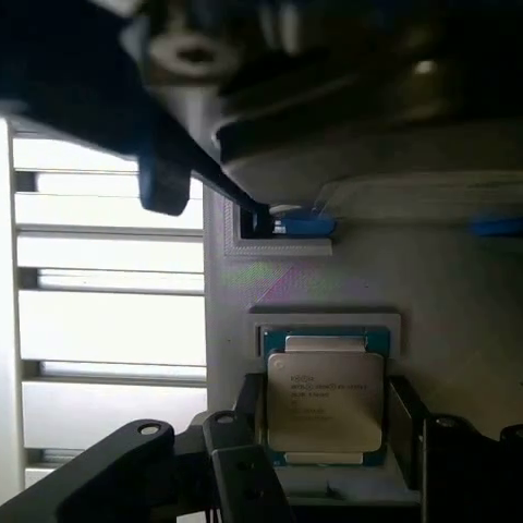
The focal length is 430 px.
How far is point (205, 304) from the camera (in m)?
0.17
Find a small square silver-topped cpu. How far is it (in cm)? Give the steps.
Pixel: (325, 394)
Edges: (325, 351), (325, 453)
Size in pixels = 453 - 351 = 102 px
True size ≈ 3.5 cm
Distance = focal length × true size / size in pixels = 430 × 3.5 / 102 = 14.8 cm
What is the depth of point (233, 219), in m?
0.13
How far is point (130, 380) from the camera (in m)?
0.18
